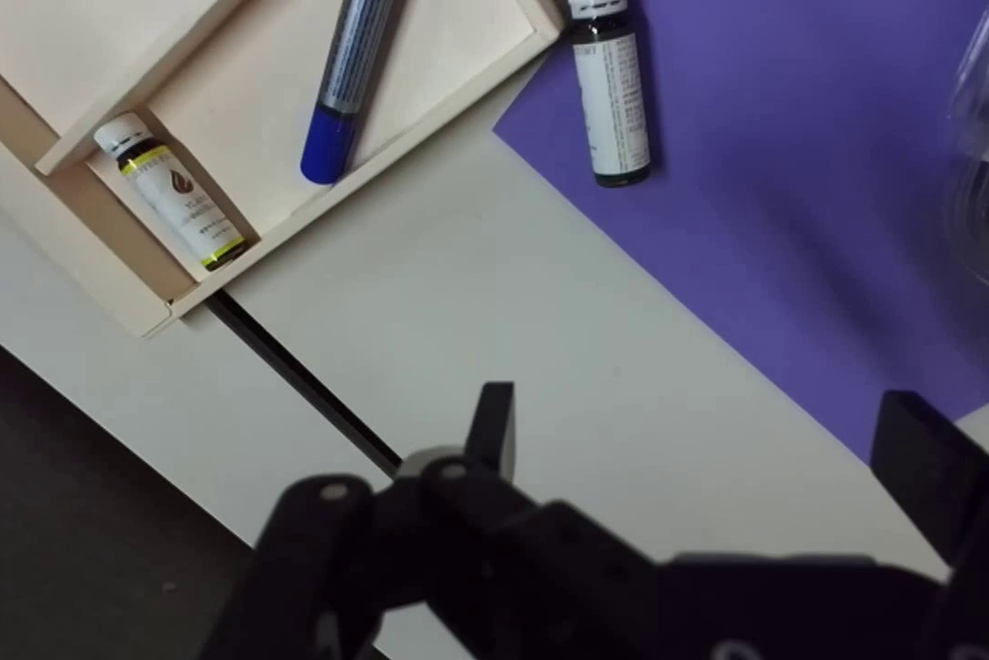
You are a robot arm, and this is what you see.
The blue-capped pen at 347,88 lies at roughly 28.9 centimetres from the camera.
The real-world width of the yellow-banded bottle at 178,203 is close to 2.4 centimetres.
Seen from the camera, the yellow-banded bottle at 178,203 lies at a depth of 32.9 centimetres.
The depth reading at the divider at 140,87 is 31.0 centimetres.
